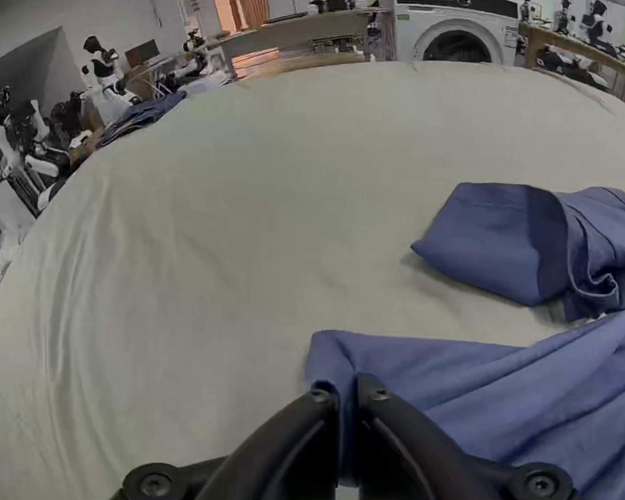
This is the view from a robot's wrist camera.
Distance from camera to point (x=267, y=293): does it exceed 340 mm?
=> no
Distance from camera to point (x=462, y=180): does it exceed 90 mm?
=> yes
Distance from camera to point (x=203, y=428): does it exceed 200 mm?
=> no
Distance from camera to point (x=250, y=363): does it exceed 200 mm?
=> no
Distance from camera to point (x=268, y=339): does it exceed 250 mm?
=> no
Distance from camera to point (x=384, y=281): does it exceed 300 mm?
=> no
